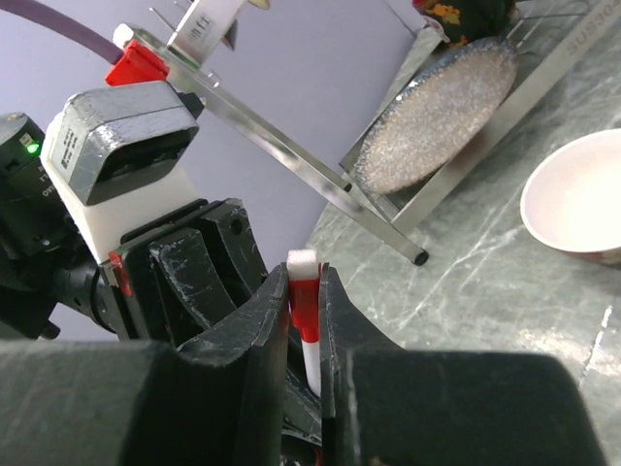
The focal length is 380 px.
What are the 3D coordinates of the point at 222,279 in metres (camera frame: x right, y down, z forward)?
(-0.045, 0.023, 0.181)

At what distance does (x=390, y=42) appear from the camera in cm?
80.1

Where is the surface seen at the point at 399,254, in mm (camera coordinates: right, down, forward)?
(113, 33, 531)

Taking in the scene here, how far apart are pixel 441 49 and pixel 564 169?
0.374 metres

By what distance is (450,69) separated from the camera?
0.587 m

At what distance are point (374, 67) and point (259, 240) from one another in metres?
0.430

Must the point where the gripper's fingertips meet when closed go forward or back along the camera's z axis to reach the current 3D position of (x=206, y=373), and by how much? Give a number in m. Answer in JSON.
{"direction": "back", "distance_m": 0.106}

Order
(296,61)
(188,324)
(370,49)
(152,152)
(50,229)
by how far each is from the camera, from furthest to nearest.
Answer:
(370,49)
(296,61)
(50,229)
(188,324)
(152,152)

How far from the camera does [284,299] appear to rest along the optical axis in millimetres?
120

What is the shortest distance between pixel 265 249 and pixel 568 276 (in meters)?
0.510

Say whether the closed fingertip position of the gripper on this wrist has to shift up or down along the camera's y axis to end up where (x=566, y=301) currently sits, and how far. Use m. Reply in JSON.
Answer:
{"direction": "down", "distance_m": 0.045}

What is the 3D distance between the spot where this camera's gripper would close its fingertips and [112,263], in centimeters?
7.7

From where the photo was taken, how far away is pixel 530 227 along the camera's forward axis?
1.081ft

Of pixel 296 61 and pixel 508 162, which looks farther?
pixel 296 61

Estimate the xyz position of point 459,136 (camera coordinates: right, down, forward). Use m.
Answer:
(0.176, -0.117, 0.473)

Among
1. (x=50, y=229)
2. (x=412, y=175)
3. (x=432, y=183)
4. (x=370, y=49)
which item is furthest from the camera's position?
(x=370, y=49)

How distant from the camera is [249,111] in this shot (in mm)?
595

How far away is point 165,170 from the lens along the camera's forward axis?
167 millimetres

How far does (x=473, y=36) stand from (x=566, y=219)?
34.5cm

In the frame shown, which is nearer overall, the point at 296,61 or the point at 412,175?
the point at 412,175

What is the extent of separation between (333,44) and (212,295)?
2.312 feet

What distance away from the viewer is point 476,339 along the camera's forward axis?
38.6 centimetres

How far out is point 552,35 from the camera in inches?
19.14

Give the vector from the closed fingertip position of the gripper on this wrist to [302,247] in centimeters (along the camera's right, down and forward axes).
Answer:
(-2.6, 1.4, 61.9)

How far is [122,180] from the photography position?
0.147 m

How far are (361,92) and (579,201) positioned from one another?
531 mm
